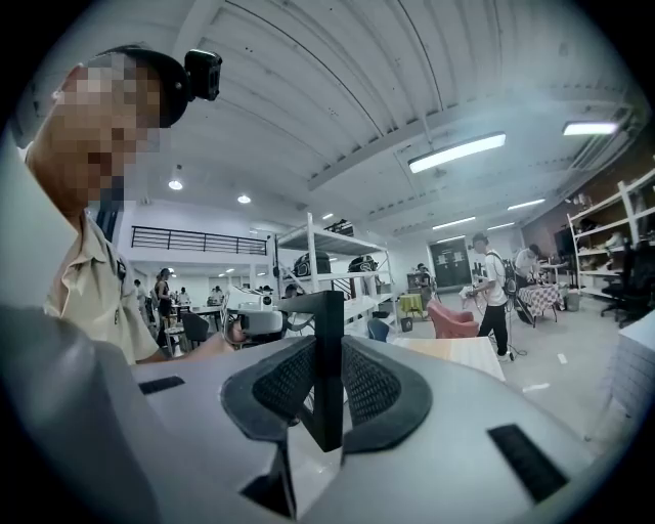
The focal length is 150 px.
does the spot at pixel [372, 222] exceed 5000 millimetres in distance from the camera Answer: no
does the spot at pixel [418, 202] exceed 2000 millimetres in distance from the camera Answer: yes
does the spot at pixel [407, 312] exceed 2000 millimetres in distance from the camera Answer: yes
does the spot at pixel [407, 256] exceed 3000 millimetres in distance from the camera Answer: yes
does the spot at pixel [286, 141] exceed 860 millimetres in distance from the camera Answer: yes
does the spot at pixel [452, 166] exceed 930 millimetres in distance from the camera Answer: yes
